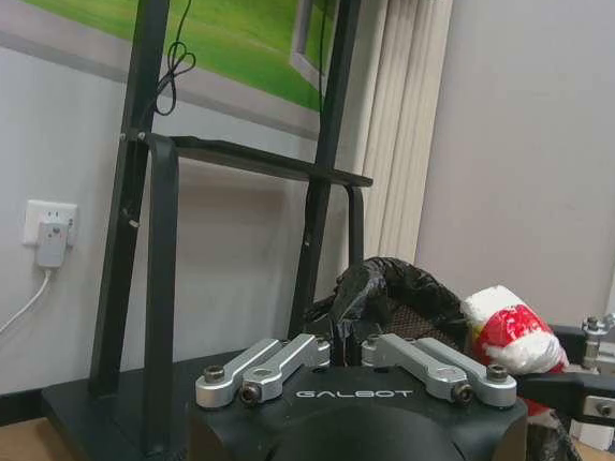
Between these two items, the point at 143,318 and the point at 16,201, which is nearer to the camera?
the point at 16,201

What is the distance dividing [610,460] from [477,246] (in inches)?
25.57

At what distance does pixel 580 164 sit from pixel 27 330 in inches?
54.58

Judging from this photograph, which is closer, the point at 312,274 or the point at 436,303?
the point at 436,303

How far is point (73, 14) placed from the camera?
79.4 centimetres

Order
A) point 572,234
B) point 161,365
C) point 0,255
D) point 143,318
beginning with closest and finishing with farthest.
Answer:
1. point 161,365
2. point 0,255
3. point 143,318
4. point 572,234

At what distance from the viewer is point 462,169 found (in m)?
1.382

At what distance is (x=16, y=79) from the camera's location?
0.752m

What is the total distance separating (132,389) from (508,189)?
114.7 centimetres

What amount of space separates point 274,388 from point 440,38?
146.5 centimetres

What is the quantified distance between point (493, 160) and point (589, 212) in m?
0.315

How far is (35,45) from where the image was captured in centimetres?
76.2

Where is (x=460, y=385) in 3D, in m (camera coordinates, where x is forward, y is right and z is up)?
(0.139, 0.051, -0.052)

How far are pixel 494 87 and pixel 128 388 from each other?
1.310 m

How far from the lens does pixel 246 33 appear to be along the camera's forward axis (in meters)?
1.046

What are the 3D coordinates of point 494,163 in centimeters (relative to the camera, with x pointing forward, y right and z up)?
(131.2, 58.8, 21.1)

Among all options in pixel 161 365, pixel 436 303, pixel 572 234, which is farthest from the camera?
pixel 572 234

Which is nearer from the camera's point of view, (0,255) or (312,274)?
(0,255)

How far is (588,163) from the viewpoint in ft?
3.711

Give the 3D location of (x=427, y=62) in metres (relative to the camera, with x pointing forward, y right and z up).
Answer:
(1.339, 0.384, 0.536)

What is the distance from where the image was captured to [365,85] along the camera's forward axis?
46.66 inches

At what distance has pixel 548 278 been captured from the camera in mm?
1187

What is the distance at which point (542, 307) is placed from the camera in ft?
3.909
